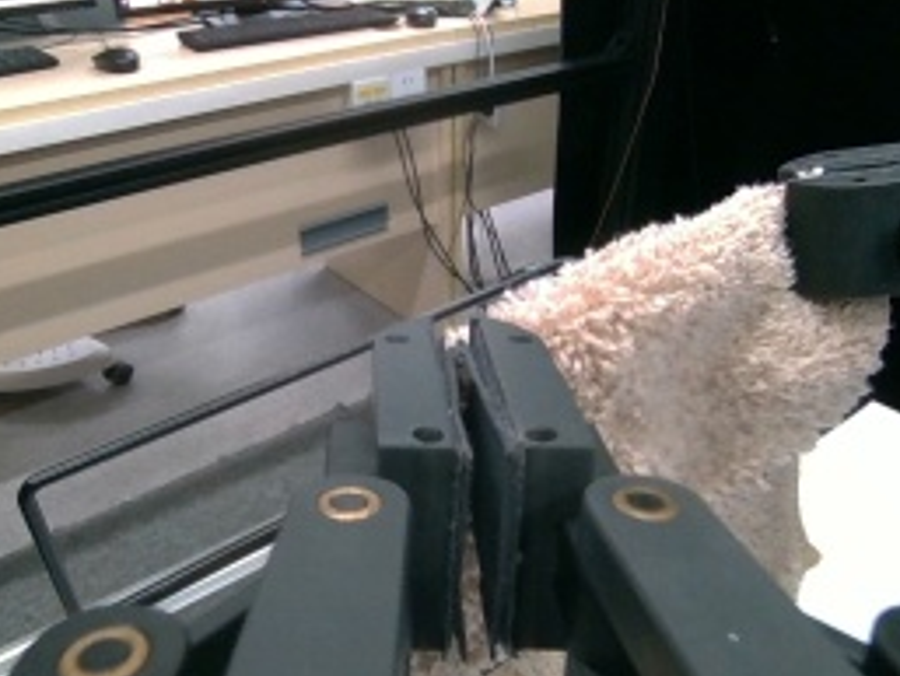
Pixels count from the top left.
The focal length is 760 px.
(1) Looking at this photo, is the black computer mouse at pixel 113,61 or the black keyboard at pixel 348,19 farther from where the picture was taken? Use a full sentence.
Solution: In terms of distance to the camera, between the black computer mouse at pixel 113,61 and the black keyboard at pixel 348,19 the larger belongs to the black keyboard.
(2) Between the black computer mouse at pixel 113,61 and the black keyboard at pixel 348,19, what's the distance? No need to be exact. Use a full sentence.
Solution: A string stretched from the black computer mouse at pixel 113,61 to the black keyboard at pixel 348,19 would measure 51 cm.
